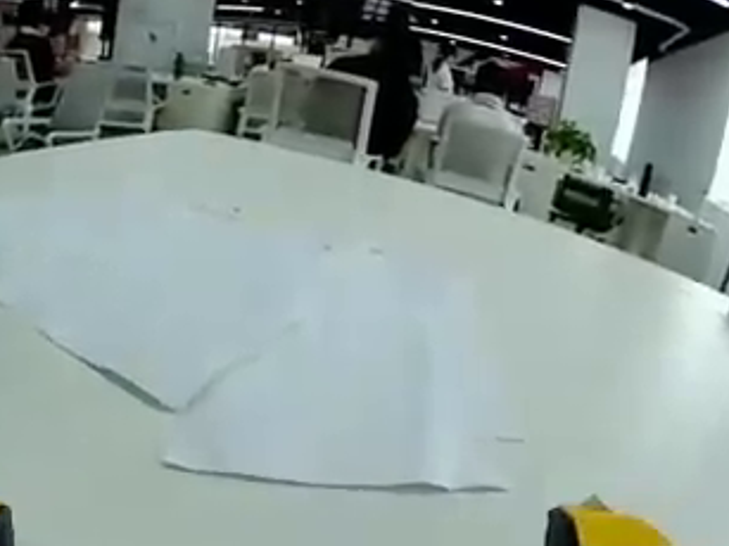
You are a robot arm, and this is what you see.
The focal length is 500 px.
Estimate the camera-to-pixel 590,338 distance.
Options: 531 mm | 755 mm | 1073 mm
531 mm
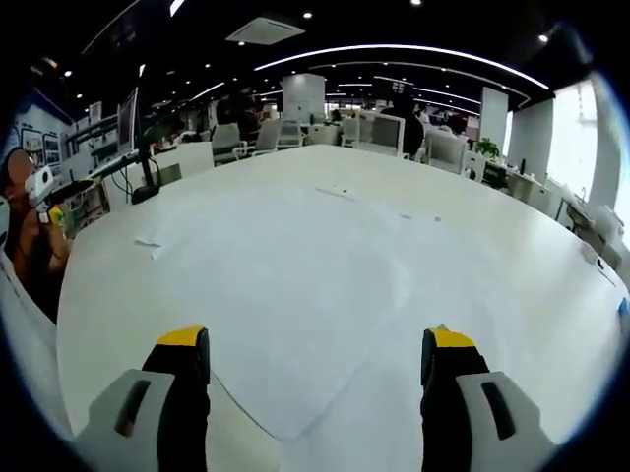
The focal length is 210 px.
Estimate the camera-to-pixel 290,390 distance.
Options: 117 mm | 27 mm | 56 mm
117 mm
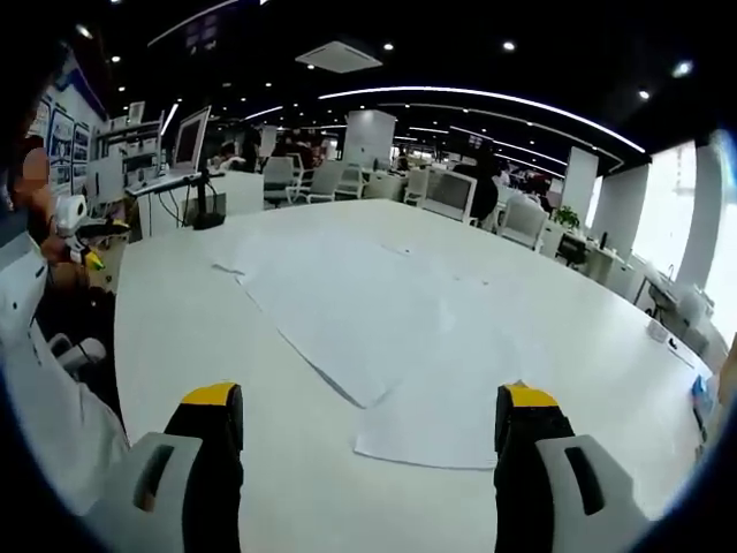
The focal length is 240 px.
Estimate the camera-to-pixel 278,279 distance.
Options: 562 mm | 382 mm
382 mm
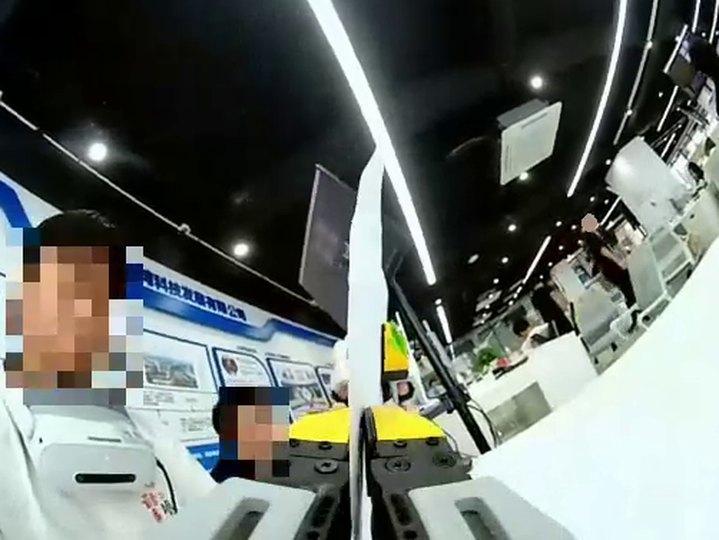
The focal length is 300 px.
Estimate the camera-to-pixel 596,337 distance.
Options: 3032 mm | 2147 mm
2147 mm
